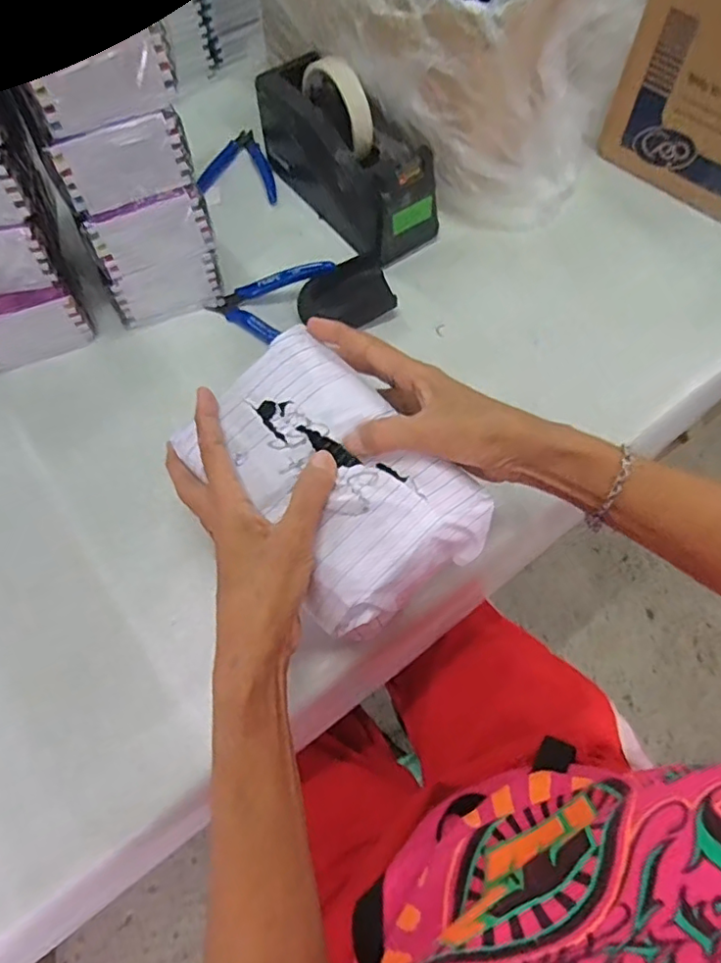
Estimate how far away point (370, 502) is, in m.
0.345
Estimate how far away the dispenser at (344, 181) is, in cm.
56.1
